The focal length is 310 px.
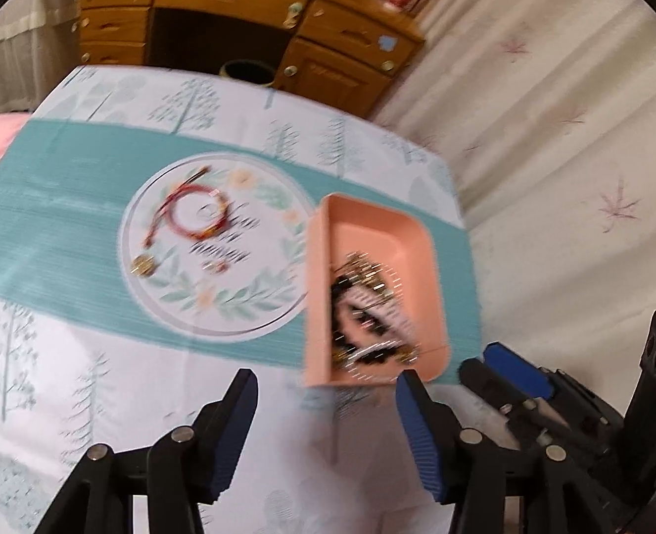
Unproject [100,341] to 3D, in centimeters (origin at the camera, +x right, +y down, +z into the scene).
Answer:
(-18.7, 5.5, 19.2)

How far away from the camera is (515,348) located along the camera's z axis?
34.1 cm

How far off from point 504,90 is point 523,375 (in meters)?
0.538

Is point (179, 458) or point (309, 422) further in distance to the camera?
point (309, 422)

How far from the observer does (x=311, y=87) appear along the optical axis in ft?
2.933

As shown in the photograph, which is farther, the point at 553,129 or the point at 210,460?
the point at 553,129

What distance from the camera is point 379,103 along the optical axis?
2.985 ft

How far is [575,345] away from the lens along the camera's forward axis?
264 millimetres

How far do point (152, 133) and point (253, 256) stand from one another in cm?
19.8

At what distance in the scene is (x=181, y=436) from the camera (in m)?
0.067

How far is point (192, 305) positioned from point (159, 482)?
0.673 ft

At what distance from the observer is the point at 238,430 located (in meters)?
0.082

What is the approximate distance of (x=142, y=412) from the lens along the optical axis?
0.610 feet

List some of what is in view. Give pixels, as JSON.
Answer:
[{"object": "red bracelet", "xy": [191, 212]}]

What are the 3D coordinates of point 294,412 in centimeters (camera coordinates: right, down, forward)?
(-2.9, 12.3, 23.7)

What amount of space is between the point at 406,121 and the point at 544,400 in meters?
0.667

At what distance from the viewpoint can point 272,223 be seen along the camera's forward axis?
30.2 cm

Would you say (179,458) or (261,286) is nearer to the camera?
(179,458)
